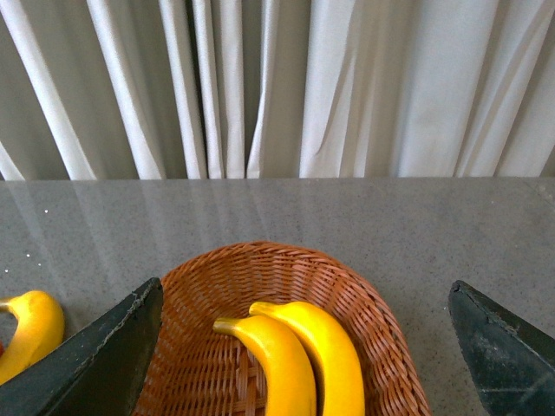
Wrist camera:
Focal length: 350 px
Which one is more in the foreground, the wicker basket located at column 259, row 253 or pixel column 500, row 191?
Closer: the wicker basket located at column 259, row 253
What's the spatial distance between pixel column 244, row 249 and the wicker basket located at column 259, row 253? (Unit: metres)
Just about 0.016 metres.
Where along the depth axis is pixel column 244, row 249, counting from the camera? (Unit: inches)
Around 14.3 inches.
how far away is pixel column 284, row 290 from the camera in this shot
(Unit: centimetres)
36.9 centimetres, roughly.
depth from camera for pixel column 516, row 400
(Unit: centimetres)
Depth: 7.5 centimetres.
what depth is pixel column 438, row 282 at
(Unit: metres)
Around 0.409 metres.
